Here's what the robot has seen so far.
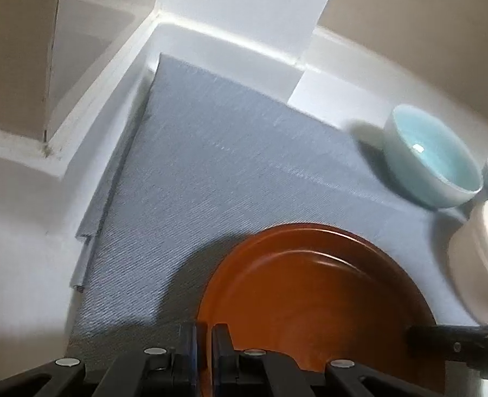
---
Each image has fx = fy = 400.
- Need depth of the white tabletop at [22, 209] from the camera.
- 7.8 in
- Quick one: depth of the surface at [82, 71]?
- 8.1 in
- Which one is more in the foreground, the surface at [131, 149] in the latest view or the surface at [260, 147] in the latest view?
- the surface at [131, 149] in the latest view
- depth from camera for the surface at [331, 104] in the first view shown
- 18.4 in
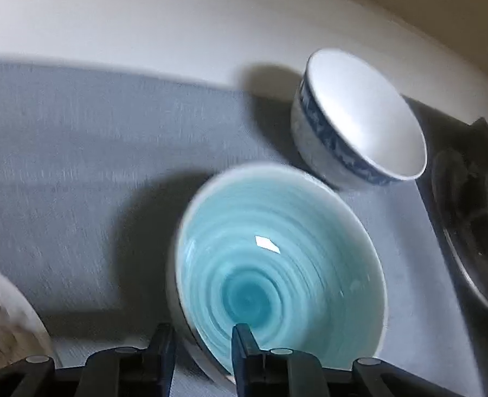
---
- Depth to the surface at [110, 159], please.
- 8.5 in
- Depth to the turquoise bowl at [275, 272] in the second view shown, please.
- 8.4 in
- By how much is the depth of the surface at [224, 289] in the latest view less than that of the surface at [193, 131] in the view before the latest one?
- 3.9 in
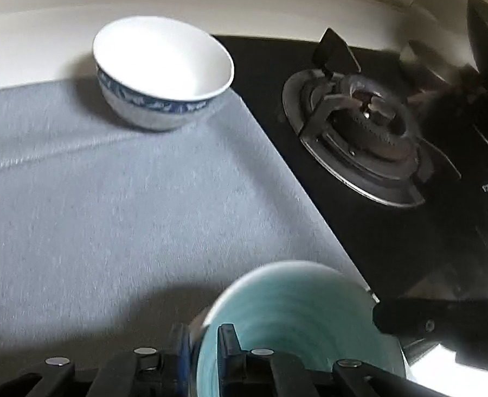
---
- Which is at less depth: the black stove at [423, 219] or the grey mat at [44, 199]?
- the grey mat
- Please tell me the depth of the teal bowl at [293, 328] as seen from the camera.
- 8.3 in
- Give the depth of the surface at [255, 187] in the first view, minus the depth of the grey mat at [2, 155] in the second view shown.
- 4.2 in
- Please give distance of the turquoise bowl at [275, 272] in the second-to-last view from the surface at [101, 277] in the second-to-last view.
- 3.5 in
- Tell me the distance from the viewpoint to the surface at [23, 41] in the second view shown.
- 9.3 in
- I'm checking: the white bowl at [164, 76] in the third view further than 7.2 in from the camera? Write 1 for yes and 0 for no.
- 1
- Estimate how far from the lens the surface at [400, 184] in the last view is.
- 16.0 in
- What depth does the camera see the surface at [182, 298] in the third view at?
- 9.7 in
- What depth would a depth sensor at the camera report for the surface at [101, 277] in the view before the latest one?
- 7.3 in
